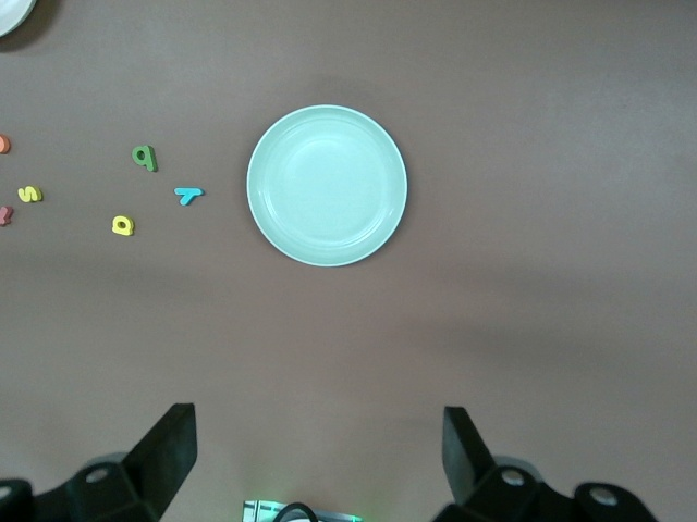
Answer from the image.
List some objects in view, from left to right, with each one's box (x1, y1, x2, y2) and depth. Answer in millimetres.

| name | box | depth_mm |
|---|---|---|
| yellow letter | [17, 186, 42, 202] | 554 |
| yellow letter | [112, 215, 134, 236] | 572 |
| turquoise plate | [247, 105, 407, 266] | 541 |

